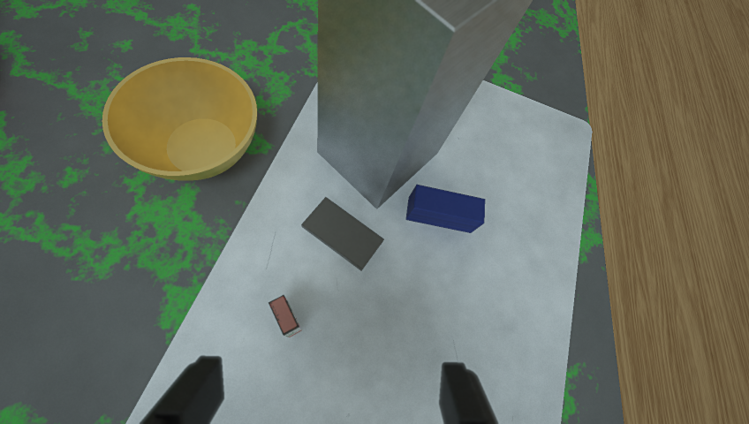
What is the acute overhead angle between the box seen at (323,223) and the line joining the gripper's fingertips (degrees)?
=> 34 deg.
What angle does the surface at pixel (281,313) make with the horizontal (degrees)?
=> 0 deg.
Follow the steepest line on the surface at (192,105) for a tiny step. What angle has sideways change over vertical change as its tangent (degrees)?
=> 33 deg.
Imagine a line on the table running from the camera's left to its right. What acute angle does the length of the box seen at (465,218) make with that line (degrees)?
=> 9 deg.
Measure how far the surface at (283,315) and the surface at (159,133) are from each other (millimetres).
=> 187 millimeters.
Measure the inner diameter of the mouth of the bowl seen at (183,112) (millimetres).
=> 95 millimeters.
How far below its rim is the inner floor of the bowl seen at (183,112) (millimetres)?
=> 44 millimeters.
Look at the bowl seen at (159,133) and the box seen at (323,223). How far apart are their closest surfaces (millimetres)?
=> 67 millimeters.
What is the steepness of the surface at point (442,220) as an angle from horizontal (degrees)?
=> 90 deg.
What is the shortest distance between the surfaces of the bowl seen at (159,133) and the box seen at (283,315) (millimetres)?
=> 100 millimeters.
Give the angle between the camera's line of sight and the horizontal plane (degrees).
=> 67 deg.
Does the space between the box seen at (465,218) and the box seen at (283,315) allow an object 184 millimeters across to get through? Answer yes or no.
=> No.
